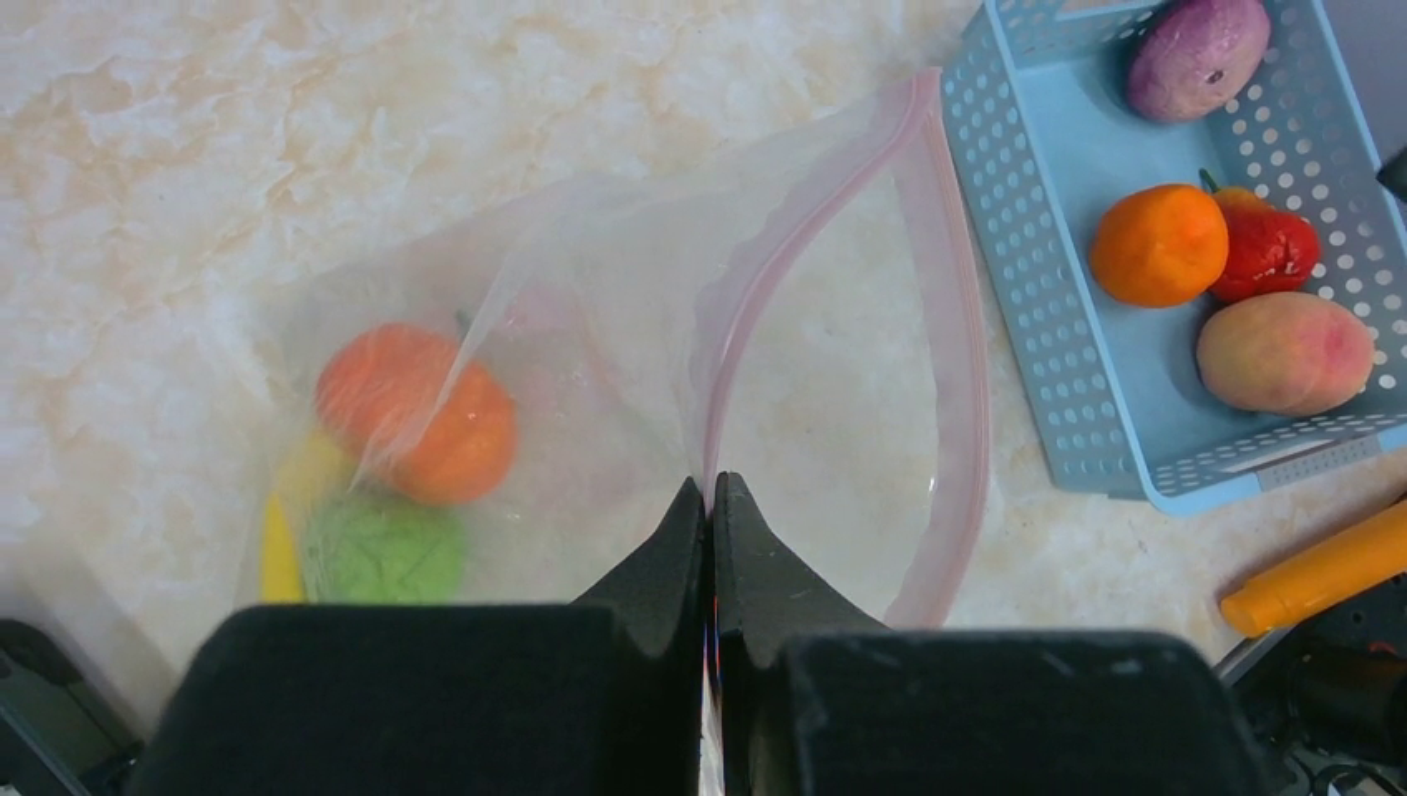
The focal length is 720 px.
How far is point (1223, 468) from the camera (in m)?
0.388
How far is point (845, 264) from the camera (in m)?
0.430
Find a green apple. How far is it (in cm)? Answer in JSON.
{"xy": [382, 549], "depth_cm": 35.6}
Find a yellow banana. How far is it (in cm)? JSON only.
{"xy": [279, 531], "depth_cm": 35.5}
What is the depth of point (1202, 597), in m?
0.441
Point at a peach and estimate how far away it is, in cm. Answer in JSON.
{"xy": [1286, 352], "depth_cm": 39.9}
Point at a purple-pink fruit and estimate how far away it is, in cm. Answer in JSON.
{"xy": [1195, 55], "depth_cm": 41.9}
